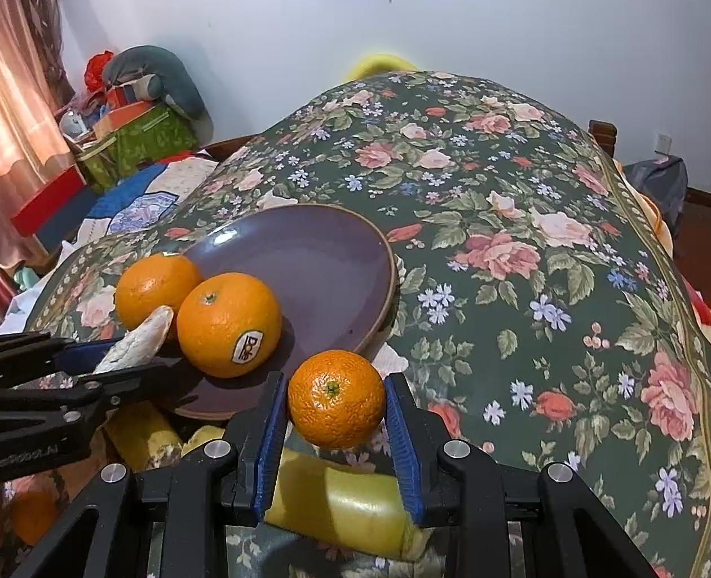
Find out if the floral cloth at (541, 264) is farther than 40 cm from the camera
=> no
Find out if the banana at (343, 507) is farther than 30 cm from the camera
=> no
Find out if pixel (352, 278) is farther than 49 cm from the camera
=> no
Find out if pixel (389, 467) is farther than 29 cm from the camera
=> no
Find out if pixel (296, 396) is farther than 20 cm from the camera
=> no
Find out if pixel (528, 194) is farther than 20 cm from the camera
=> yes
